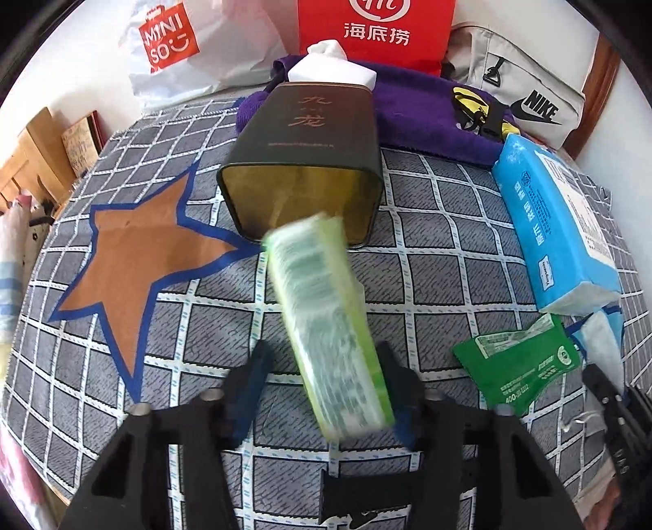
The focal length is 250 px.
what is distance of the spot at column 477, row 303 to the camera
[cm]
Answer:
13.7 centimeters
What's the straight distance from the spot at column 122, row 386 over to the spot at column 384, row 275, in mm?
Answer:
175 millimeters
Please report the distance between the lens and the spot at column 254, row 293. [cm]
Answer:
13.6 centimeters
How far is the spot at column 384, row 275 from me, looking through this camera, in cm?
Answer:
14.3 centimeters
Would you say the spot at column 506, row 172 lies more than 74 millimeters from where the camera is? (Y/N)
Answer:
Y
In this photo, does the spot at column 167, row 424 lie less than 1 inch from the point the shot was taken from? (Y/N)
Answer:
N
